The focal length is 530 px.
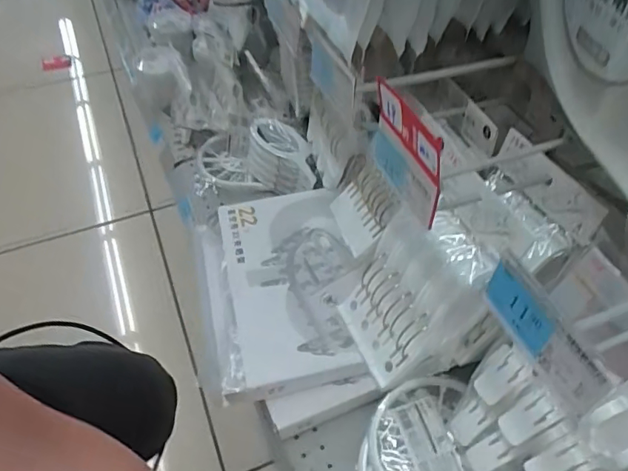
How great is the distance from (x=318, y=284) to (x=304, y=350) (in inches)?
4.21

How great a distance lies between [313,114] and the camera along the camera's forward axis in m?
0.696

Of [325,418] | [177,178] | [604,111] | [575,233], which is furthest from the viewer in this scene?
[177,178]

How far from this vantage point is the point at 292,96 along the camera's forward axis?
72.7 cm

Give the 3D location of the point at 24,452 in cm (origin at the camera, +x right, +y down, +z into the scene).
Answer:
(-17.2, 12.9, 32.0)

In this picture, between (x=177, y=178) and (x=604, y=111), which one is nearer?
(x=604, y=111)

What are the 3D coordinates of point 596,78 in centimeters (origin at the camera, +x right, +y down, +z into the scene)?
(19.2, -10.7, 34.9)

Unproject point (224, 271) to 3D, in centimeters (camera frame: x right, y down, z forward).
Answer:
(-13.0, 5.2, 76.8)

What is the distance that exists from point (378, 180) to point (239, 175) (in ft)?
1.532

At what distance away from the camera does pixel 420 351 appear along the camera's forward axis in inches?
18.50

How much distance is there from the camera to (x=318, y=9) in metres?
0.509

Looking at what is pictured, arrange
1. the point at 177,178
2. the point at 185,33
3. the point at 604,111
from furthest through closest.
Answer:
the point at 185,33 > the point at 177,178 > the point at 604,111

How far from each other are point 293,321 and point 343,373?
96 millimetres

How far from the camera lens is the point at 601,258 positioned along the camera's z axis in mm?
373

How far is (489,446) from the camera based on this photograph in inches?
18.26

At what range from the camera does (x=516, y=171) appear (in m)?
0.478

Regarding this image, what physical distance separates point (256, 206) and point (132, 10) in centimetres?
76.0

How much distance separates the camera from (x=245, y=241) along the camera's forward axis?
2.618 ft

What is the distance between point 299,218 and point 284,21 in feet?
1.194

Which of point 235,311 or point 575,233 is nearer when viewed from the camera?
point 575,233

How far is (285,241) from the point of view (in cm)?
78.9

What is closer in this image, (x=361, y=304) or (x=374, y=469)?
(x=361, y=304)

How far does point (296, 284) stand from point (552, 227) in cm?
39.0
